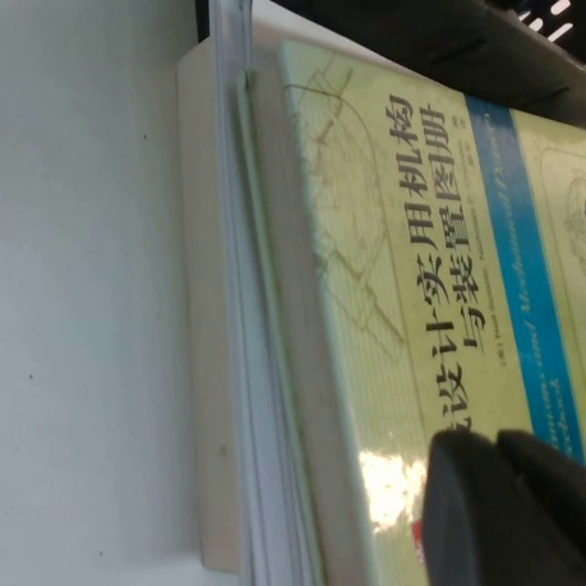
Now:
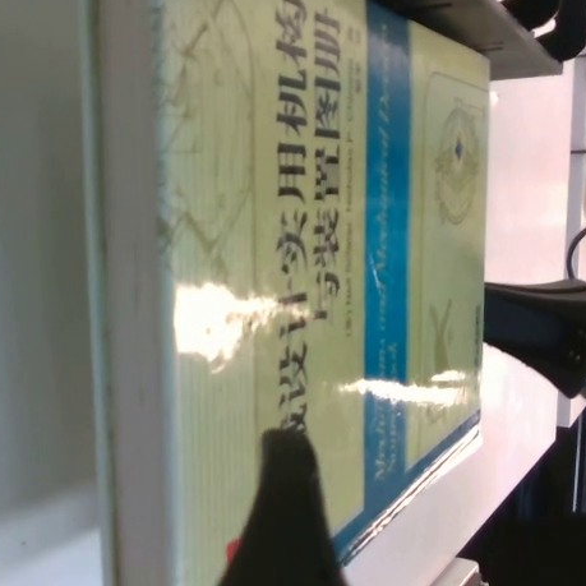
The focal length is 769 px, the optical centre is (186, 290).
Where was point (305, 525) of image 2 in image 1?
on the gripper
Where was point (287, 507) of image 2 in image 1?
on the gripper
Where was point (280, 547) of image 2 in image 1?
on the gripper
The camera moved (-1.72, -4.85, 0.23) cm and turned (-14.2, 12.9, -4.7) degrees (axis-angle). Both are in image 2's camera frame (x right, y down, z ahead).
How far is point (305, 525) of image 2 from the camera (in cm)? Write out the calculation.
Match in image 1: it moves with the camera, so can't triangulate
Depth by eye ≈ 8.3 cm
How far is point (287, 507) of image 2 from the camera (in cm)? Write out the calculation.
Match in image 1: it moves with the camera, so can't triangulate
Depth by eye ≈ 8.6 cm
